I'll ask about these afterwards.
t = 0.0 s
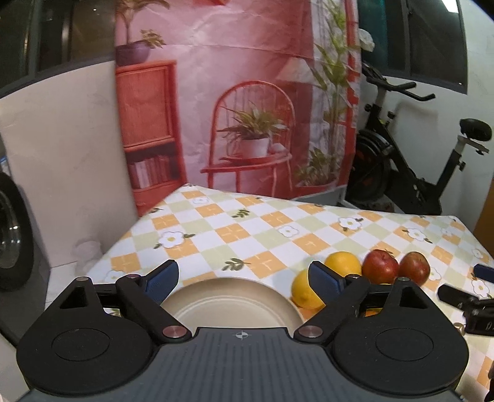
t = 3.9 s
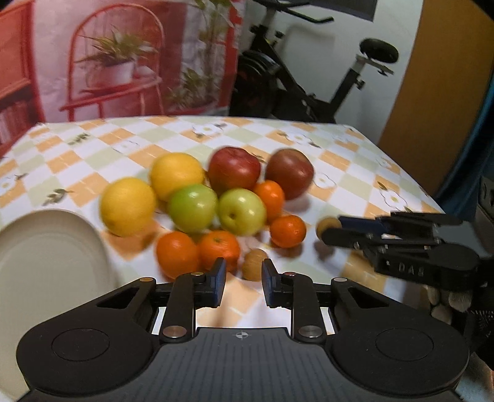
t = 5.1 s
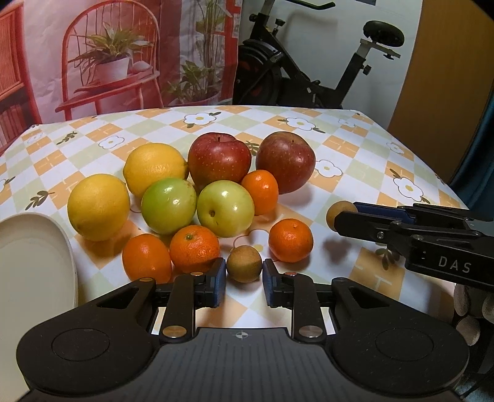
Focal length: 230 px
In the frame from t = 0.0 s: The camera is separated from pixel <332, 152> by 121.7 cm.
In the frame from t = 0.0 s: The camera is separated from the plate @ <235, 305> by 30.2 cm.
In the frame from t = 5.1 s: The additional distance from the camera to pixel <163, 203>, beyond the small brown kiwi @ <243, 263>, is 2.4 cm.
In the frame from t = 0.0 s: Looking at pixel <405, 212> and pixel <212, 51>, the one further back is pixel <405, 212>.
